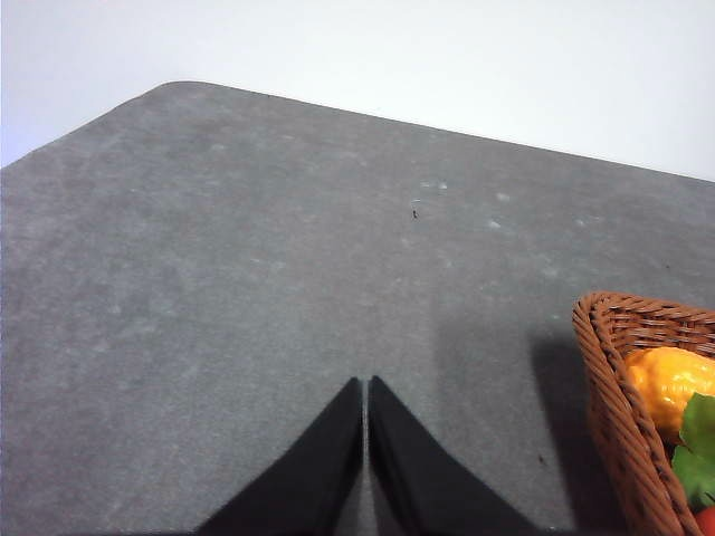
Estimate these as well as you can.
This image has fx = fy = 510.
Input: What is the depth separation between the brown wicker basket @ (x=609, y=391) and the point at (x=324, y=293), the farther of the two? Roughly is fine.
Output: 135 millimetres
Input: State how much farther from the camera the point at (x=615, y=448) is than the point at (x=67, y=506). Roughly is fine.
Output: 37 millimetres
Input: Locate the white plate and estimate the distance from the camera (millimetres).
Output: This image doesn't seem to have a white plate in it.
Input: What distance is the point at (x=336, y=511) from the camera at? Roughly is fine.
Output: 79 millimetres
